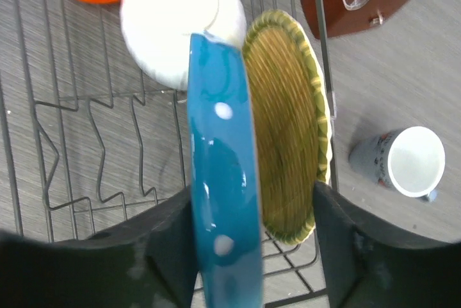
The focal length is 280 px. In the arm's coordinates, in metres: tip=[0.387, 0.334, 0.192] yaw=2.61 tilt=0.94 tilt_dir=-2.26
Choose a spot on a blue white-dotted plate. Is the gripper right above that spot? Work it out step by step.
Blue white-dotted plate: at (222, 192)
Going straight down, the gripper lands at: (229, 175)
Offset right in the picture: about -0.022 m
Offset up in the picture: about 0.001 m
Picture right, in the arm's axes = (cos(yaw), sin(yaw)) = (cos(2.61), sin(2.61)) = (-0.862, 0.507)
Picture up, in the arm's axes = (-sin(yaw), cos(yaw)) = (-0.507, -0.862)
Move = offset right * picture right + offset up * picture up = -0.022 * (-0.862, 0.507) + 0.001 * (-0.507, -0.862) = (0.018, -0.012) m
Target = tip + move = (0.387, 0.334) + (0.018, -0.012) = (0.405, 0.322) m
Distance to move = sqrt(0.018^2 + (-0.012)^2) = 0.022 m
Lined up (within 0.02 m)? 0.022 >= 0.02, so no
